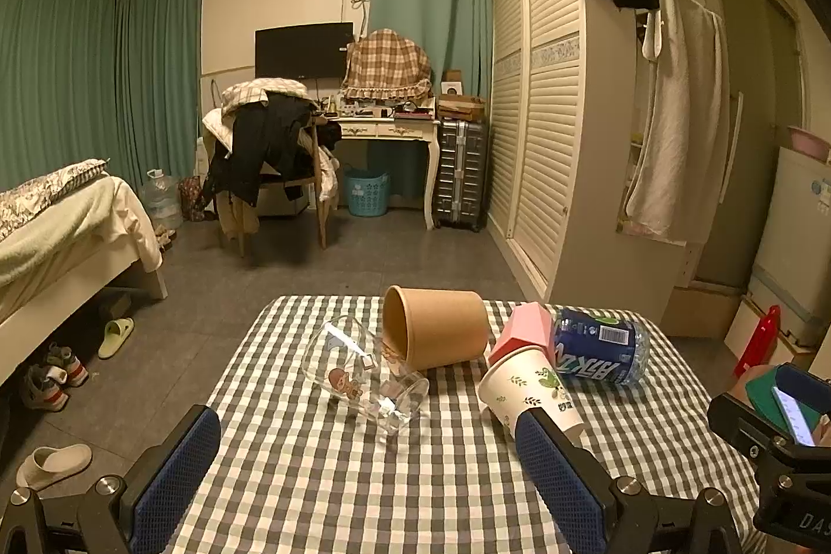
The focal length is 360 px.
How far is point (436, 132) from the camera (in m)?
1.942
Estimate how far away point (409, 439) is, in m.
0.286
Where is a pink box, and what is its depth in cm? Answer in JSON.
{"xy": [527, 325], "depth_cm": 33.0}
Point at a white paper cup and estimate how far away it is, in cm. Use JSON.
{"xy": [521, 380], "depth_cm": 26.0}
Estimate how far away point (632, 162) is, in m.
0.884
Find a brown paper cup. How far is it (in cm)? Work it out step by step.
Pixel: (433, 327)
Endpoints: (432, 367), (438, 290)
Size in pixels = √((438 - 432)² + (367 - 290)²) = 77 px
True size ≈ 7.3 cm
Depth = focal length · true size / size in pixels = 360 · 7.3 / 77 = 34.1 cm
